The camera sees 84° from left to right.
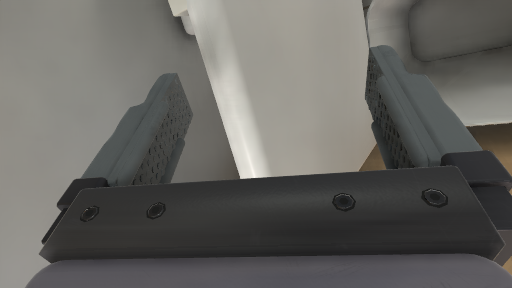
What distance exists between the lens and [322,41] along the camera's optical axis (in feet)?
0.930

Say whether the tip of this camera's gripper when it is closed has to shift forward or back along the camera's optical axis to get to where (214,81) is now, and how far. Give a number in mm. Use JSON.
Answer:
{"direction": "forward", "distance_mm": 38}

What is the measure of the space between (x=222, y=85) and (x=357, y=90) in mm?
231

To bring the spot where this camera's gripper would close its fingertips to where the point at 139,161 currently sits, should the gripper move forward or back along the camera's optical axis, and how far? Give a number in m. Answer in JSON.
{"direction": "back", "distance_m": 0.047}

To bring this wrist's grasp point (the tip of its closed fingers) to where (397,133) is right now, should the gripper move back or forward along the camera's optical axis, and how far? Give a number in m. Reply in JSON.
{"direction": "back", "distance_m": 0.049}

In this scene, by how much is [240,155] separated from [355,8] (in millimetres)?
281

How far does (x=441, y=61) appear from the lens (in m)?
0.805

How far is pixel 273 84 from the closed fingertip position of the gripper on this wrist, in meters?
0.064

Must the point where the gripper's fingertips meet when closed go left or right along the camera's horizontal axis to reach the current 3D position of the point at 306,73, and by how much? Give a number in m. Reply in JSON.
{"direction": "right", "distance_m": 0.037}

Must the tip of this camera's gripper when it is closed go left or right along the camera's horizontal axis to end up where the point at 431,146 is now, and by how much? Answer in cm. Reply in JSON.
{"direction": "right", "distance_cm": 4.2}

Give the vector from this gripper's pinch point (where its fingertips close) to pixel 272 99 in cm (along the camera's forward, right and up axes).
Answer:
(6.1, 0.4, 0.2)

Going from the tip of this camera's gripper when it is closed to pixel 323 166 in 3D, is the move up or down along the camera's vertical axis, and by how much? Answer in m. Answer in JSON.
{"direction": "down", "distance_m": 0.053}

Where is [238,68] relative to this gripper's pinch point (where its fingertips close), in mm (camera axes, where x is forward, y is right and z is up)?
(34, -19, 17)

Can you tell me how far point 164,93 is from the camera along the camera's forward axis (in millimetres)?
134

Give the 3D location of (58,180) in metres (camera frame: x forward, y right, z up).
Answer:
(0.265, -0.183, -0.034)

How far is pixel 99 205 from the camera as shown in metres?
0.072

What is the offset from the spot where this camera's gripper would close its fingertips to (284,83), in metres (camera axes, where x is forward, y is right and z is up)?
(0.075, 0.014, 0.016)

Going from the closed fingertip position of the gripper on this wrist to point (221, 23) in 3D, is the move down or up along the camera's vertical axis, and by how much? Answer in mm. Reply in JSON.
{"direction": "up", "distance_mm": 42}

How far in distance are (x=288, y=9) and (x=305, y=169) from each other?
0.439ft

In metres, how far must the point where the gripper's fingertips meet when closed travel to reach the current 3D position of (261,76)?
0.054
